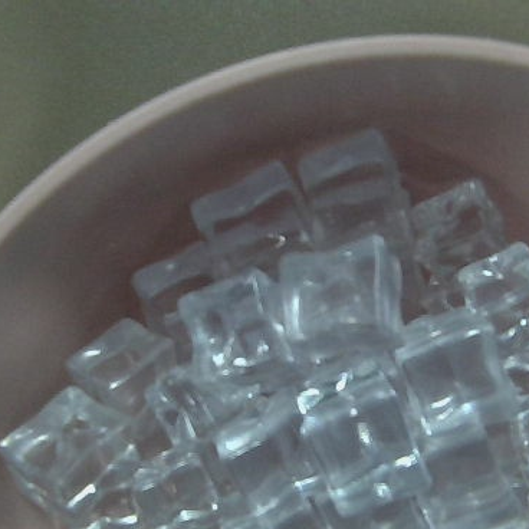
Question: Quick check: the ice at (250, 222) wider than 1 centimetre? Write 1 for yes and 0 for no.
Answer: 1

